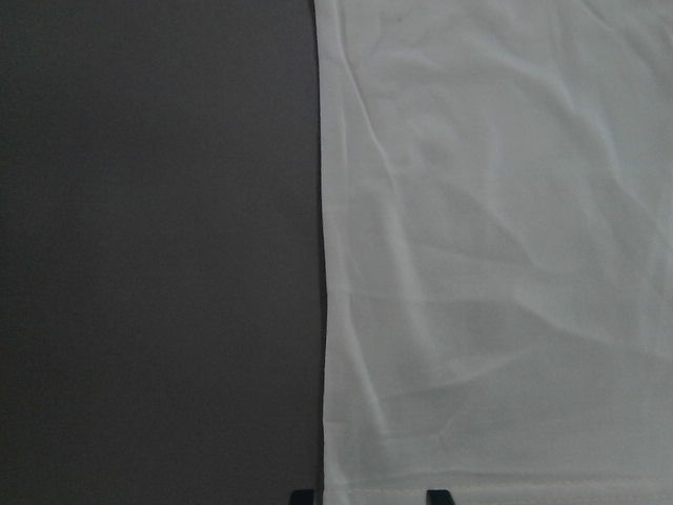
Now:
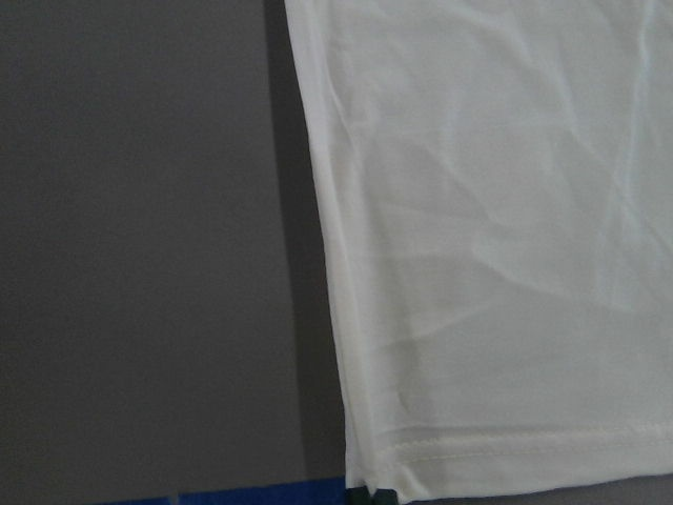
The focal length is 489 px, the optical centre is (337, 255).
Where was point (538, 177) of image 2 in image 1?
[581, 223]
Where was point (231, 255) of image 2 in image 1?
[277, 294]
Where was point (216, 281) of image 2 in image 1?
[262, 320]
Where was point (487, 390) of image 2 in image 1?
[529, 437]
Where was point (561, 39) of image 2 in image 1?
[603, 87]
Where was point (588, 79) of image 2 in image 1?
[631, 127]
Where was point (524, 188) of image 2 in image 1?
[567, 234]
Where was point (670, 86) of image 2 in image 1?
out of view
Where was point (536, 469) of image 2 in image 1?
out of view
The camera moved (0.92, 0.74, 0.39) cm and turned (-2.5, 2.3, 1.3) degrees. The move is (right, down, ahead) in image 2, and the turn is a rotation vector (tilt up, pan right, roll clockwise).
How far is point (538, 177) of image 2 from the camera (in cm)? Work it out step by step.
Match in image 1: (581, 223)
Lens distortion: small
With the camera's turn undone = (581, 223) rotated by (2.5, -2.3, -1.3) degrees = (557, 197)
Disparity in y = 197 - 177 = 20 px
Pixels from centre = 197 - 255 = -58 px
Depth = (focal length × move down - pixels from centre × move ahead) / disparity = (489 × 0.74 - (-58) × 0.39) / 20 = (361.86 - (-22.62)) / 20 = 384.48 / 20 = 19.2 cm
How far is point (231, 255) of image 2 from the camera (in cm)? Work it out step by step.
Match in image 1: (277, 294)
Lens distortion: small
With the camera's turn undone = (277, 294) rotated by (2.5, -2.3, -1.3) degrees = (258, 274)
Disparity in x = 258 - 231 = 27 px
Pixels from centre = 258 - 337 = -79 px
Depth = (focal length × move right - pixels from centre × move ahead) / disparity = (489 × 0.92 - (-79) × 0.39) / 27 = (449.88 - (-30.81)) / 27 = 480.69 / 27 = 17.8 cm
